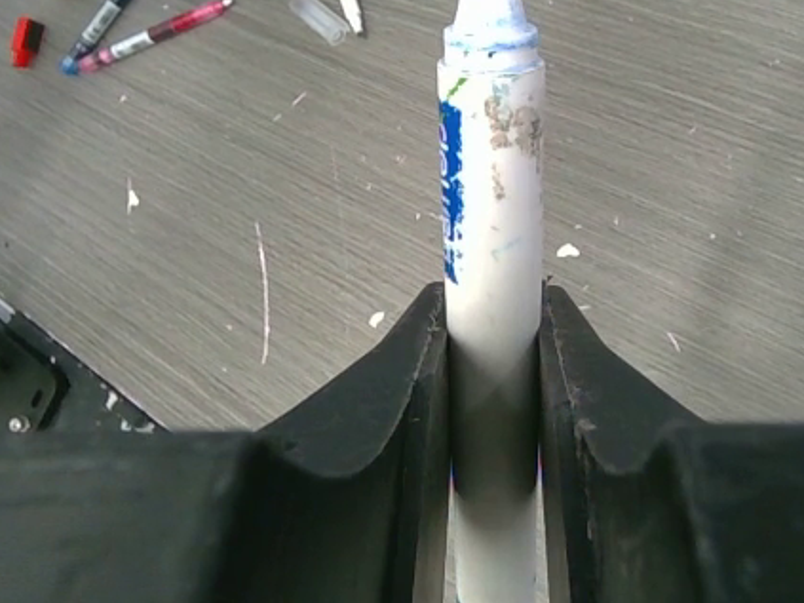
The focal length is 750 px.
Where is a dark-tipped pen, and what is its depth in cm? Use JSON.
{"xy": [491, 139], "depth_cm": 10.0}
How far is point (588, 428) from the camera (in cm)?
7.6
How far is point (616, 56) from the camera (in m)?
0.37
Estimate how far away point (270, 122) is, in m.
0.43
